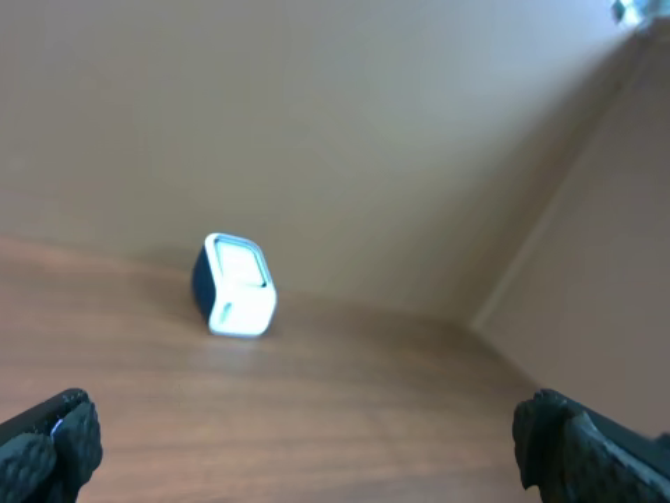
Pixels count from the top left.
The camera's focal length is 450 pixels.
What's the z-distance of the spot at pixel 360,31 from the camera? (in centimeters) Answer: 63.7 centimeters
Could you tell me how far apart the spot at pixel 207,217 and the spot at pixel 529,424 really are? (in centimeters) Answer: 61.5 centimeters
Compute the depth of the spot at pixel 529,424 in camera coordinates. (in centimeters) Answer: 9.8 centimeters
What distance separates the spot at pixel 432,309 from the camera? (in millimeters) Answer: 1041 millimeters
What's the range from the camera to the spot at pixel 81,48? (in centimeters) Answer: 48.5 centimeters
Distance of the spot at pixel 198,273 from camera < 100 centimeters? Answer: yes
